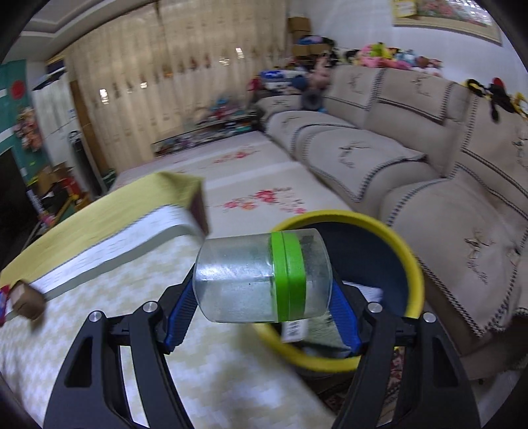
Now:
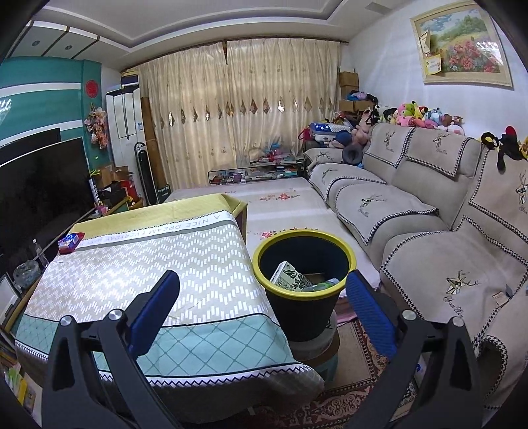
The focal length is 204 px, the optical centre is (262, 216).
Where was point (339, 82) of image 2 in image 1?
[288, 28]
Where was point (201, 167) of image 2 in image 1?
[143, 141]
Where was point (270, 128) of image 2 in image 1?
[215, 84]
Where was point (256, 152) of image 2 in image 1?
[202, 112]
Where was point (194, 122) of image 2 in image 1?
[130, 94]
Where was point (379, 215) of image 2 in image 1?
[367, 166]
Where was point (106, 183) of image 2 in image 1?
[46, 188]
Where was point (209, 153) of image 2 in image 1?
[150, 124]
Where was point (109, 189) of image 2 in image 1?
[51, 194]
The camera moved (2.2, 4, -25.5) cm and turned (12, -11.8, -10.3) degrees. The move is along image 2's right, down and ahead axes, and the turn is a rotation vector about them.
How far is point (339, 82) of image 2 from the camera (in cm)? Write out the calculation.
In image 1: (288, 28)
Lens distortion: too large to triangulate
Estimated depth ≈ 236.8 cm
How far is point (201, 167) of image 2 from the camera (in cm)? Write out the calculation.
In image 1: (143, 141)
Lens distortion: too large to triangulate
Estimated depth ≈ 291.8 cm
